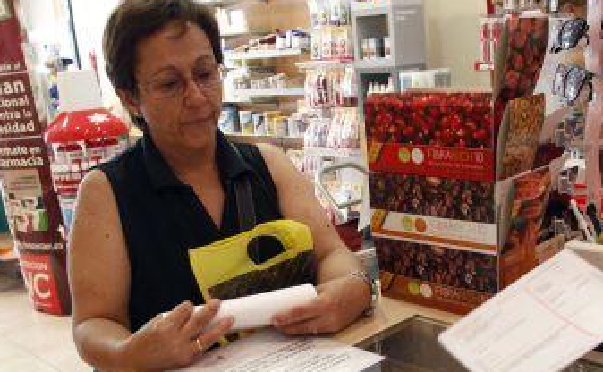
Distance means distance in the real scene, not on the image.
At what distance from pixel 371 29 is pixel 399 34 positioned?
1.04 feet

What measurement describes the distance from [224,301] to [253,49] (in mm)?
5293

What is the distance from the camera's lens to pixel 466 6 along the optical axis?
5004 millimetres

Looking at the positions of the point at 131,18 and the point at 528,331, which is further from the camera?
the point at 131,18

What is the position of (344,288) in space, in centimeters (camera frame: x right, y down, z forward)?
(9, 22, 140)

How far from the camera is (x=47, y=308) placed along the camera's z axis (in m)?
5.10

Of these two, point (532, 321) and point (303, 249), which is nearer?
point (532, 321)

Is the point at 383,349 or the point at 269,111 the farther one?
the point at 269,111

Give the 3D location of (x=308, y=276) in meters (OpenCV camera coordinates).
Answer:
(0.02, 0.22, 1.64)

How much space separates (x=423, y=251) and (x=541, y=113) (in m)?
0.39

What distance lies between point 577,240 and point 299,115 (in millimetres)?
4612

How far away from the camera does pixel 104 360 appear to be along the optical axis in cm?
140

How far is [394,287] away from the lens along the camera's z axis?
1.55 metres

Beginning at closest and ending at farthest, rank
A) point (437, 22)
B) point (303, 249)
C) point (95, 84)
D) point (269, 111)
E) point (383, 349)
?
1. point (383, 349)
2. point (303, 249)
3. point (95, 84)
4. point (437, 22)
5. point (269, 111)

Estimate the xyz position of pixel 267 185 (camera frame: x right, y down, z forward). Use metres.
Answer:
(-0.09, 0.00, 1.93)

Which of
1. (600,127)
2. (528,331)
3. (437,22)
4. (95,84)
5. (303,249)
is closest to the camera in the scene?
(528,331)

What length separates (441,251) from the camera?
1426mm

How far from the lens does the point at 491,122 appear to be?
1301 mm

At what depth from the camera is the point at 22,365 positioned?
169 inches

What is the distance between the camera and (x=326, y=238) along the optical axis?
6.02 feet

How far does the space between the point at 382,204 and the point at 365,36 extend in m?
3.77

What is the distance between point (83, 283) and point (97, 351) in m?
0.24

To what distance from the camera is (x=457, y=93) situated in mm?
1387
